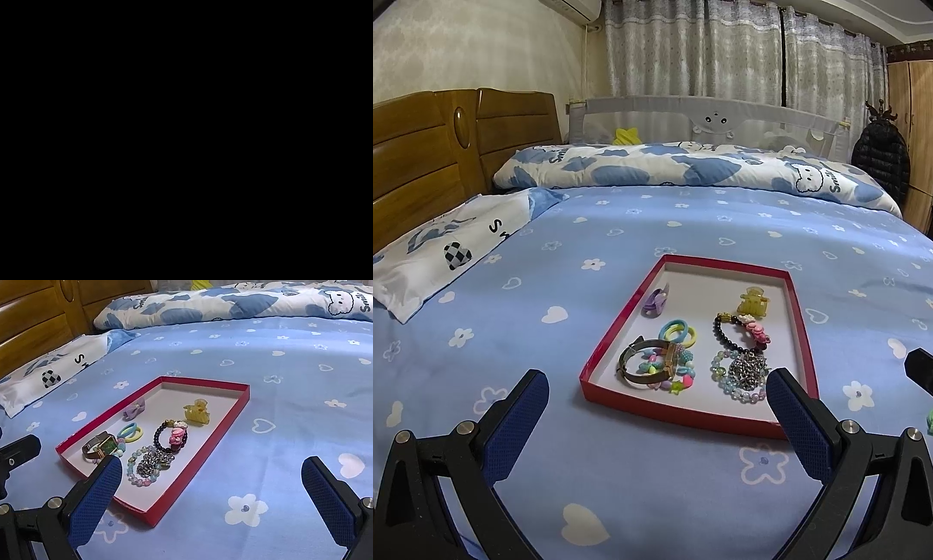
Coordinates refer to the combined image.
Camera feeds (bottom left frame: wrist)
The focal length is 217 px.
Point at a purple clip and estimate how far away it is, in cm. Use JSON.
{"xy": [134, 408], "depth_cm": 37.7}
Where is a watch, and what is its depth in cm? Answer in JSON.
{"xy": [100, 445], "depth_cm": 28.2}
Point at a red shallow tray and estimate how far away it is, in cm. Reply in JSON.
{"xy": [205, 452], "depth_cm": 26.4}
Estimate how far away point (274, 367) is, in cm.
48.9
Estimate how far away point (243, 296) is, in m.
1.011
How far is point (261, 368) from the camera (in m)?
0.492
